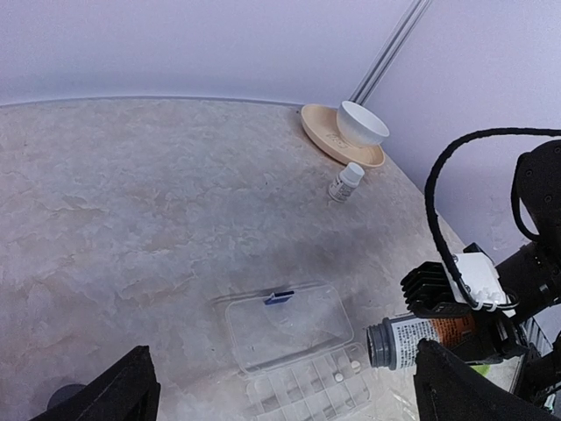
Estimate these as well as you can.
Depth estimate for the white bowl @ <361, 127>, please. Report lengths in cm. 57.3cm
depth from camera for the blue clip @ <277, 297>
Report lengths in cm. 29.8cm
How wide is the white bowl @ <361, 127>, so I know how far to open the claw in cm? 10.8cm
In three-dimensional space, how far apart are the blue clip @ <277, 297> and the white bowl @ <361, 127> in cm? 40.3cm
